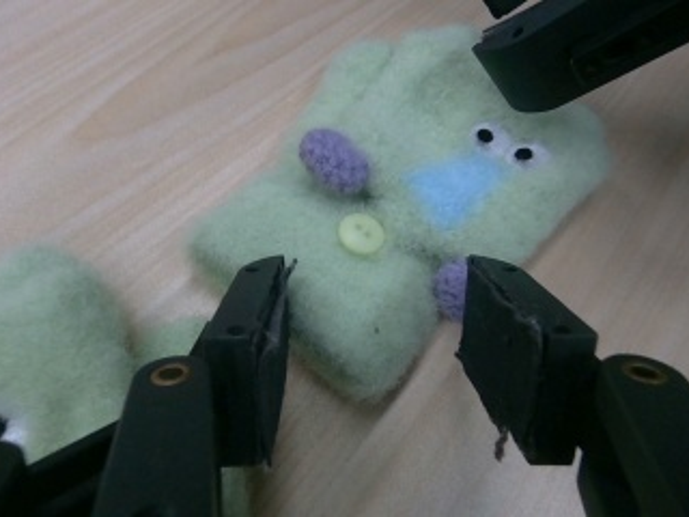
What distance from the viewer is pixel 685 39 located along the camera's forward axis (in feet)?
0.317

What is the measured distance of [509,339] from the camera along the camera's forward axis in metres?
0.077

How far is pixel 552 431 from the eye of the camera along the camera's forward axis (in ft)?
0.231

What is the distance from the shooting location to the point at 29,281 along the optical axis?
9.3 cm

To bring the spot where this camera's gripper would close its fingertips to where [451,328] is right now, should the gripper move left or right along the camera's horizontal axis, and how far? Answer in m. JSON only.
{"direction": "right", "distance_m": 0.020}

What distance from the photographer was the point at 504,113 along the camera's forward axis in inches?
5.06

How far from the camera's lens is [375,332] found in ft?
0.347

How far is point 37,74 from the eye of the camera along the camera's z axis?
0.139m

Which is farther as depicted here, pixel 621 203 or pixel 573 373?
pixel 621 203

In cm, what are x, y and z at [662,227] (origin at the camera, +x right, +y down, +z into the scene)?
(10.0, -1.0, 14.7)

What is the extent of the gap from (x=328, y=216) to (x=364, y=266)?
0.052ft

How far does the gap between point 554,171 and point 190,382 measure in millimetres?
107

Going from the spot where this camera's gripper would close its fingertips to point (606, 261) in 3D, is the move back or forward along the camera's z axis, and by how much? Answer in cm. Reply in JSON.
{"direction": "forward", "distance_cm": 2.6}

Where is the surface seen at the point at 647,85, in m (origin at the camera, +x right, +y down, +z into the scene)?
(0.110, -0.063, 0.170)

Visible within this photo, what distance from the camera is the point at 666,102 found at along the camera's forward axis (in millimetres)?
168

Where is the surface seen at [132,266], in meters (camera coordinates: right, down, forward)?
(-0.055, 0.002, 0.120)

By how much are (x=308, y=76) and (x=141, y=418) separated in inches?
4.90

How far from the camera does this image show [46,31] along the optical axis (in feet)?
0.478

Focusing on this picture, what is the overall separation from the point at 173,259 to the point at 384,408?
66 millimetres

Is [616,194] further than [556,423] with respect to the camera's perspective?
Yes

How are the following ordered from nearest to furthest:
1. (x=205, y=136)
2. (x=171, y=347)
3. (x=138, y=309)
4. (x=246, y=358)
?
1. (x=246, y=358)
2. (x=171, y=347)
3. (x=138, y=309)
4. (x=205, y=136)

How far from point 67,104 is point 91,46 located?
0.077 feet

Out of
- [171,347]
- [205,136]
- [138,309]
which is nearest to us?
[171,347]

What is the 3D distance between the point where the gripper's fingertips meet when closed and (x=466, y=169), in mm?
39

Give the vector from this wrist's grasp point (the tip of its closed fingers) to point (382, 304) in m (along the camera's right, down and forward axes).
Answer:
(0.000, 0.003, -0.005)
